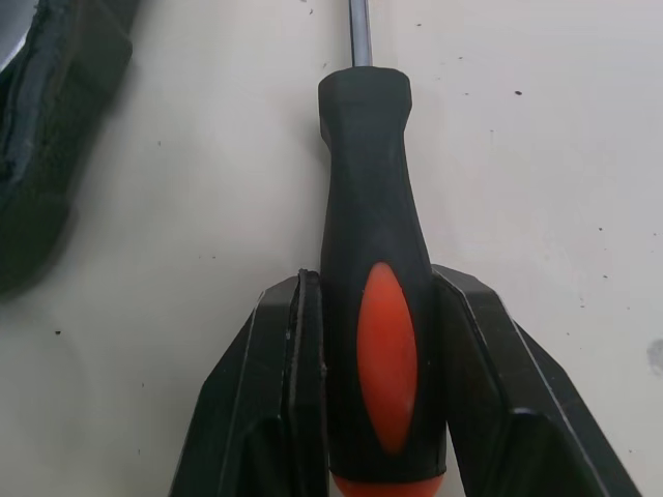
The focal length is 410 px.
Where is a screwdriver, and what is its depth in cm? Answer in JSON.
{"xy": [385, 409], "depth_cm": 7.4}
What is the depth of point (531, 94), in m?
0.115
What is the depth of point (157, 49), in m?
0.117
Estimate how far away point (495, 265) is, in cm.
10.2
